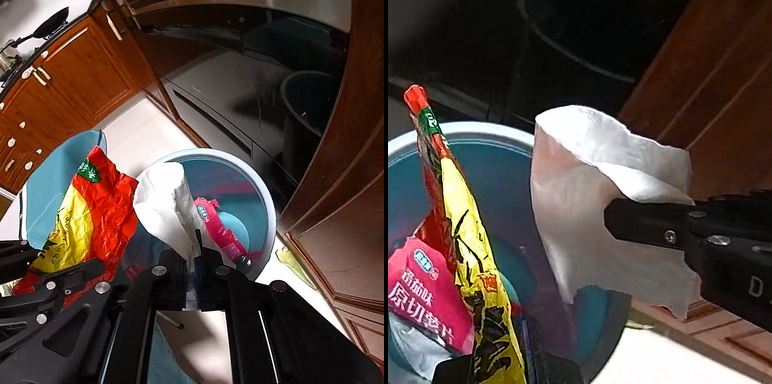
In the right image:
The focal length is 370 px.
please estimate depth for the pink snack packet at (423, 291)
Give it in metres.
0.367 m

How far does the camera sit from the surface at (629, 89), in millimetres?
316 mm

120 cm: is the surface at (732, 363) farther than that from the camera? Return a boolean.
false

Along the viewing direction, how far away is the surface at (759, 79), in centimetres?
25.9 cm

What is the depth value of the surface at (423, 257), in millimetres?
381 mm

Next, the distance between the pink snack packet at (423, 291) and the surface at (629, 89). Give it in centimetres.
30.2 cm

